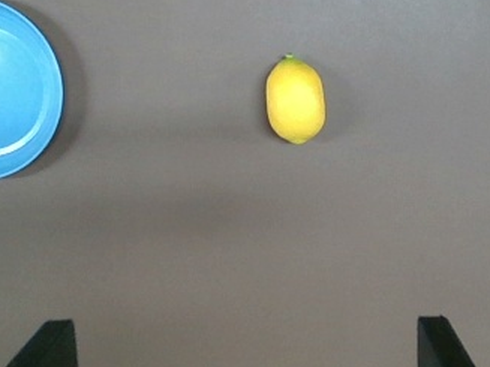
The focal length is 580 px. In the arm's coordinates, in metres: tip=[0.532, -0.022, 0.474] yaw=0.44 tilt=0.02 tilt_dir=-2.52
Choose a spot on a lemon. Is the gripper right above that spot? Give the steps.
Lemon: at (294, 86)
Spot straight below the gripper: (281, 123)
Gap right in the picture ~ 0.014 m
Gap up in the picture ~ 0.037 m
Picture right, in the arm's axes = (cos(yaw), sin(yaw)) = (cos(0.44), sin(0.44)) = (0.905, 0.426)
Picture up, in the arm's axes = (-sin(yaw), cos(yaw)) = (-0.426, 0.905)
Move = gap right * picture right + gap up * picture up = 0.014 * (0.905, 0.426) + 0.037 * (-0.426, 0.905) = (-0.003, 0.039) m
Target = tip + move = (0.532, -0.022) + (-0.003, 0.039) = (0.529, 0.017) m
Distance to move = sqrt((-0.003)**2 + 0.039**2) = 0.039 m
Lined up (within 0.02 m)? 0.039 >= 0.02, so no
